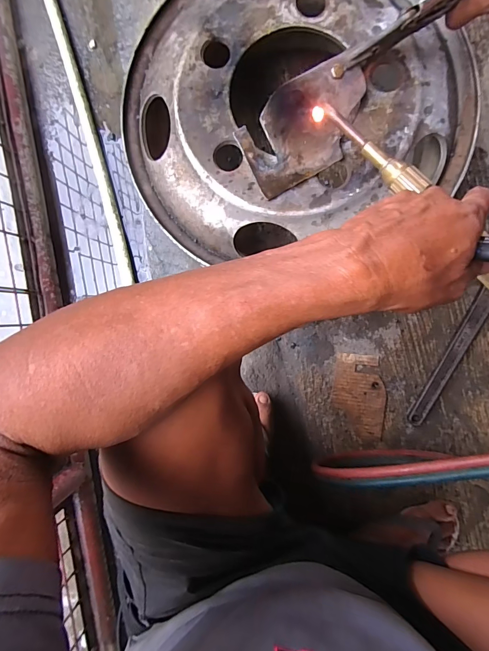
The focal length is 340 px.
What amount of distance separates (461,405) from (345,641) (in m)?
0.47

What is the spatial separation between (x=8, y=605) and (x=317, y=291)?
0.638 feet

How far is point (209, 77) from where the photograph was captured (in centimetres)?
39.9

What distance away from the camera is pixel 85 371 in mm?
171

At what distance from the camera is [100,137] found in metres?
0.64

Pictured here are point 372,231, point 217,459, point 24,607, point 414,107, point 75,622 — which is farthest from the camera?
point 75,622

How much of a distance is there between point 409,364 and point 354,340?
4.05 inches

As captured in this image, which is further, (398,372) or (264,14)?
(398,372)

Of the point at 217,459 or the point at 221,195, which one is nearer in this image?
the point at 217,459

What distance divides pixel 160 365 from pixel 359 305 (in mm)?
115

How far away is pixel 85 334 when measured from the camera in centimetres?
17.6

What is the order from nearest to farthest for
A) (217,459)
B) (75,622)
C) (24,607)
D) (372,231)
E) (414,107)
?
1. (24,607)
2. (372,231)
3. (217,459)
4. (414,107)
5. (75,622)

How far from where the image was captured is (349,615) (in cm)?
27.0

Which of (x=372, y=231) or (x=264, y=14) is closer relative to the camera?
(x=372, y=231)

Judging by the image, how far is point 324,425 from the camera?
615mm

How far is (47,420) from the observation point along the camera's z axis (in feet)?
0.56

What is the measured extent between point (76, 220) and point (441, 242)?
0.78 metres

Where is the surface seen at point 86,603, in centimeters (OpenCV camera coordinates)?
(-28.5, 50.4, 61.8)

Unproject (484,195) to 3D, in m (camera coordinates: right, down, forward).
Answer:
(0.167, -0.091, 0.238)

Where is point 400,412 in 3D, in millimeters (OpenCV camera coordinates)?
(275, 154, 602)

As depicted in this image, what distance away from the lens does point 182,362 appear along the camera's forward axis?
0.596 feet

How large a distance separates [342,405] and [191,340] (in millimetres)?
491

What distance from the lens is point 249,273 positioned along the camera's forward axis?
0.650 feet
